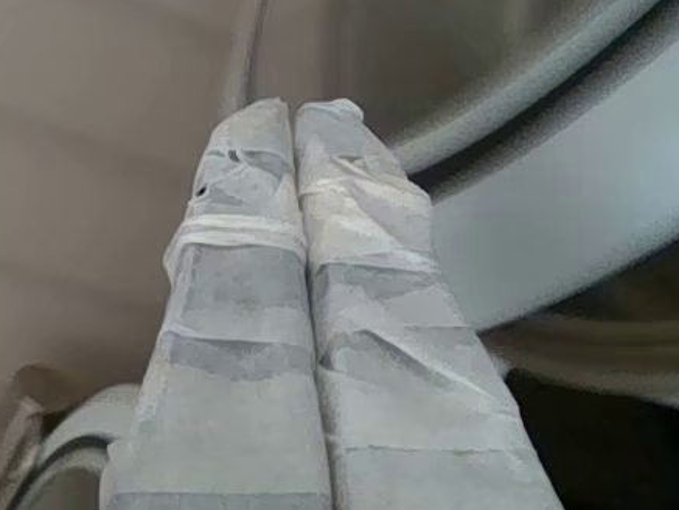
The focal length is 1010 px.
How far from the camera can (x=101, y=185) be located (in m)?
0.50

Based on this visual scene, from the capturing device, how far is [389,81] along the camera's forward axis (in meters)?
0.34

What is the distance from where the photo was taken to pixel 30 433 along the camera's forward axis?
50.0 centimetres

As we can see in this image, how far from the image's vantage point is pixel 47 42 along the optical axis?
45.7 cm

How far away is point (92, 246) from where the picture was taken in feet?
1.71

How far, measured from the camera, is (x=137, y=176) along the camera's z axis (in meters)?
0.51

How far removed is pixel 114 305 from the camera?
1.774ft

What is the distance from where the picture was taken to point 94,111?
48.2 cm
